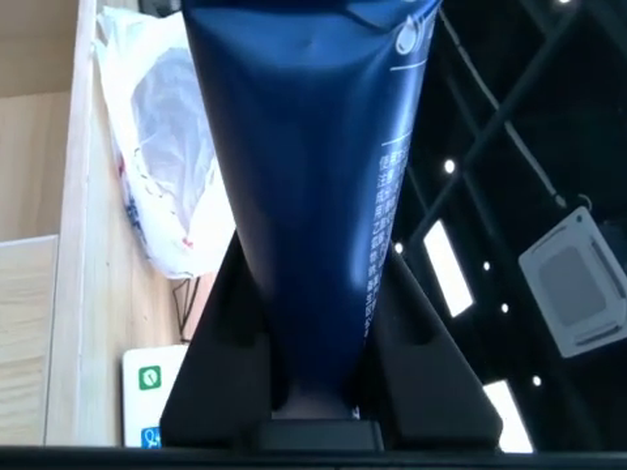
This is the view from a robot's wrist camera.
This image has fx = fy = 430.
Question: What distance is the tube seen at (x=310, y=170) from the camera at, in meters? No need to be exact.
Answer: 0.06

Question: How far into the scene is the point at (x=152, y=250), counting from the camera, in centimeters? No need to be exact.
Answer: 47

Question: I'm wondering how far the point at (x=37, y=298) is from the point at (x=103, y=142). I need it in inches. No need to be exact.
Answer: 7

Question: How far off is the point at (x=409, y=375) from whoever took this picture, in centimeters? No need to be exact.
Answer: 7

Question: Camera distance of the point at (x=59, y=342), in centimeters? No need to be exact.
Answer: 26

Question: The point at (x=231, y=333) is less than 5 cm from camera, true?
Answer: No.

